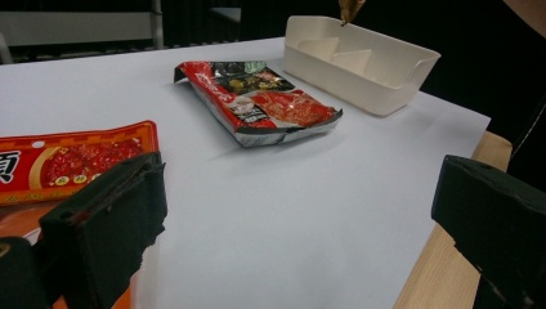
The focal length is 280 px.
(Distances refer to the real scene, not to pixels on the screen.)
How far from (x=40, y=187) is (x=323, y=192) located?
226 mm

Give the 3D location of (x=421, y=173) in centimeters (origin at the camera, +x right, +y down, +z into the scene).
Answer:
(17.3, 2.1, 32.5)

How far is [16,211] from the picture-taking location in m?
0.17

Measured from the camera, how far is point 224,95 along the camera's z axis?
13.76 inches

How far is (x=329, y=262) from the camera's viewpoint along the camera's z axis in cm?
20.4

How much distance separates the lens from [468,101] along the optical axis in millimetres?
658

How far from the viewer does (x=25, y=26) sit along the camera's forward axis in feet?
4.35

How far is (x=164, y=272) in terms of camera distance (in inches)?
6.92

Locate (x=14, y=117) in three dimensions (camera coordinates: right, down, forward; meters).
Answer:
(-0.255, -0.037, 0.274)

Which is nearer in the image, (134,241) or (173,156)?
(134,241)

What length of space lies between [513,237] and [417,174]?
0.28m

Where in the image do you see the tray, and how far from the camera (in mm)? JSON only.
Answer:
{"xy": [361, 66], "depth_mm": 517}

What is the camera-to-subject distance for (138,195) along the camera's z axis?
0.07 m

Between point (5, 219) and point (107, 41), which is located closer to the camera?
point (5, 219)

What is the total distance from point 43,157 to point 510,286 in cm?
28.6

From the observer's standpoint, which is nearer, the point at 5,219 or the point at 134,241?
the point at 134,241

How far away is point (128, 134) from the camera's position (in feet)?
0.81

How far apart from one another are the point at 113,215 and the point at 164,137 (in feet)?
0.81

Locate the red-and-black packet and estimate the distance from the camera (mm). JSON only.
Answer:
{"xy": [258, 104], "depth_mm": 308}
